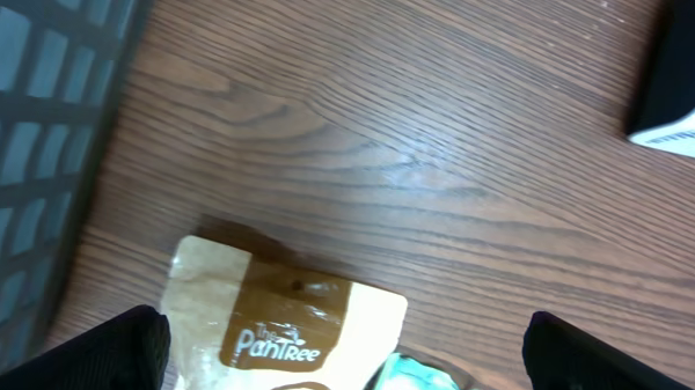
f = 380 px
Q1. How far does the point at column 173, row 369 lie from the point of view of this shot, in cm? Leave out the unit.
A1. 24.8

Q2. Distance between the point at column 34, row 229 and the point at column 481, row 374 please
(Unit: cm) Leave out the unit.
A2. 29.1

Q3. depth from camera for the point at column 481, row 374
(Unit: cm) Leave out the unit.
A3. 27.7

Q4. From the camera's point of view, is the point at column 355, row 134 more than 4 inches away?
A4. Yes

